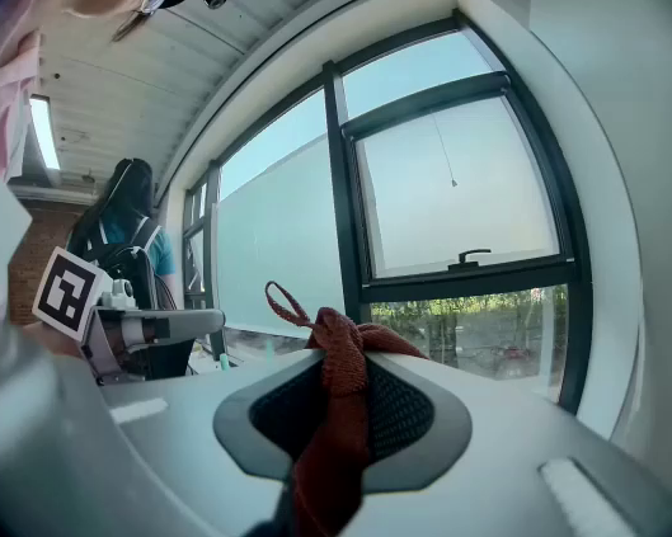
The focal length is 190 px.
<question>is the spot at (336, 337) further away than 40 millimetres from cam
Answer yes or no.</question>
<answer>Yes.</answer>
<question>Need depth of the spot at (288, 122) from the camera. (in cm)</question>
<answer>115.2 centimetres.</answer>
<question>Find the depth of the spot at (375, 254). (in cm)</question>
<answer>89.0 centimetres.</answer>
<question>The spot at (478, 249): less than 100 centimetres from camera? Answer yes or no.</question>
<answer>Yes.</answer>
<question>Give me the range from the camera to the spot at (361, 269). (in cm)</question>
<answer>84.0 centimetres.</answer>
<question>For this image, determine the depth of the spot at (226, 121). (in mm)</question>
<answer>1256 millimetres.</answer>
